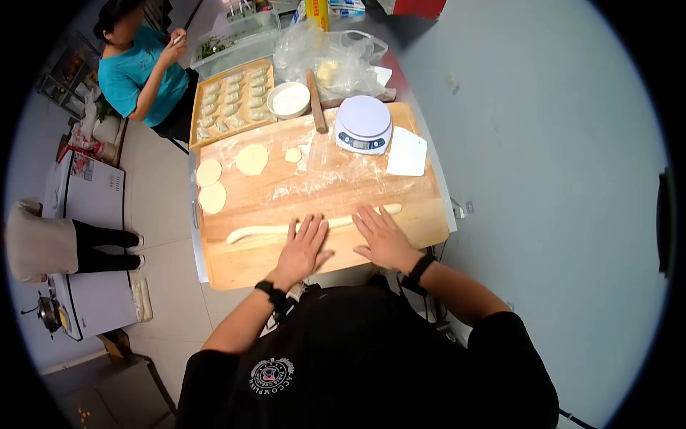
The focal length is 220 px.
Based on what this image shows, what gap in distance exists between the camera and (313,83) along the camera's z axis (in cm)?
58.1

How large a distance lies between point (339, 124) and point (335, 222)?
268mm

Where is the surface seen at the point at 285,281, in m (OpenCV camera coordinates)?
(-0.108, 0.123, 0.442)

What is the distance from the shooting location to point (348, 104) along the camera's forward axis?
555 mm

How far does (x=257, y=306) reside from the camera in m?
0.377

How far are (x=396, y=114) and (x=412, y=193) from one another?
246 millimetres

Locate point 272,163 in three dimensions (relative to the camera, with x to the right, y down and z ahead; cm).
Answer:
(-17.6, -16.1, 57.0)

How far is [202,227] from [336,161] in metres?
0.425

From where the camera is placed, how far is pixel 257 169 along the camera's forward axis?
566 millimetres

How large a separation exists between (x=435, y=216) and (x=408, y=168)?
0.153 metres

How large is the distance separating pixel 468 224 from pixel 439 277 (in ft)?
2.262

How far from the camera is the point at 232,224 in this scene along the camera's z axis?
0.554 m

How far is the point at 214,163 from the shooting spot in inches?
22.29

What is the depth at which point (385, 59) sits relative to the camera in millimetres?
641

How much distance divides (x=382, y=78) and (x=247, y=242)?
2.206ft

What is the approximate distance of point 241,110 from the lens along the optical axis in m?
0.613

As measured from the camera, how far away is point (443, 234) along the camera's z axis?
1.864 ft

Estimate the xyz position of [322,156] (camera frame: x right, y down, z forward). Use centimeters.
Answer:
(-3.9, -17.8, 57.5)
